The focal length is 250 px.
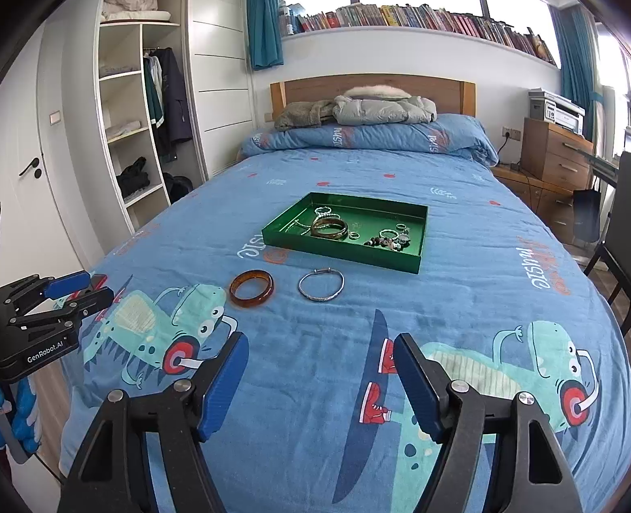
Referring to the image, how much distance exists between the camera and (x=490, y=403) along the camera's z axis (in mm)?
58

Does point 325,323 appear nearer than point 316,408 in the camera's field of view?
No

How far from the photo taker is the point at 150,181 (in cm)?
126.8

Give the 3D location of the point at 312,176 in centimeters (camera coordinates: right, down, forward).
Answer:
(-1.2, -29.9, 89.4)

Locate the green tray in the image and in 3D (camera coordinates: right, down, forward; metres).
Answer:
(343, 254), at (0.049, -0.003, 0.425)

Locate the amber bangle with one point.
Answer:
(251, 294)

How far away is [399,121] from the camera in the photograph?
121.0 centimetres

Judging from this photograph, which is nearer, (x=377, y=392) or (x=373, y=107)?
(x=377, y=392)

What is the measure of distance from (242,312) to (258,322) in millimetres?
35

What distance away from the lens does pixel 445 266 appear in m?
0.39

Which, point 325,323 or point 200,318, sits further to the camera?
point 200,318

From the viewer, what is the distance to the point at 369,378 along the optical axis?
0.25 meters

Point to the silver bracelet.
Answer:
(321,287)

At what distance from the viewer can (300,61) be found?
1.55m

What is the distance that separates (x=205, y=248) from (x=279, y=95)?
175.6 centimetres

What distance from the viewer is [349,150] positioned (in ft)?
4.21

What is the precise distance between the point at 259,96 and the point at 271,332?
7.085 feet

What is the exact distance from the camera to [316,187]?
772 millimetres

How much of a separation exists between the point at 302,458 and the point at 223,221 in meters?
0.58

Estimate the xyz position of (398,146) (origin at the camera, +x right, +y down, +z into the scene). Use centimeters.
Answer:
(45.9, -61.5, 123.9)
